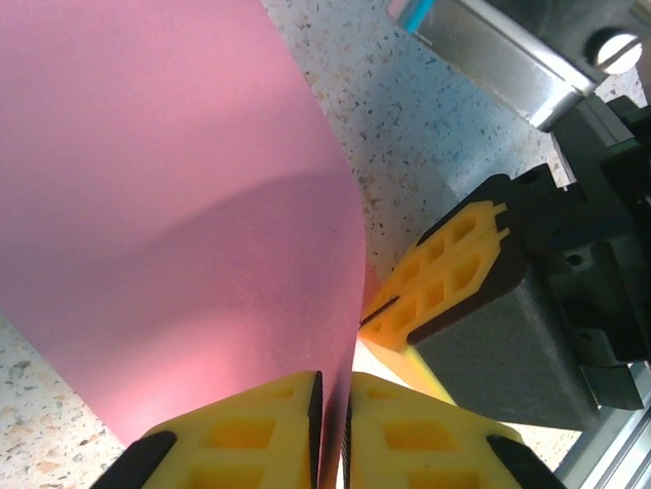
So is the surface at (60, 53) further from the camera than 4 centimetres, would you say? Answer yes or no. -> Yes
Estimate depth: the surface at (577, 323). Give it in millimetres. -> About 96 millimetres
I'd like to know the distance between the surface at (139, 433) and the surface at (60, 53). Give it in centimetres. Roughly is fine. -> About 11 centimetres
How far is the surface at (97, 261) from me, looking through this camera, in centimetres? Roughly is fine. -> About 11 centimetres
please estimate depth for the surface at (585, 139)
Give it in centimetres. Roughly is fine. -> About 10 centimetres
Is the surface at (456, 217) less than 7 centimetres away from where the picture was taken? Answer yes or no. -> No
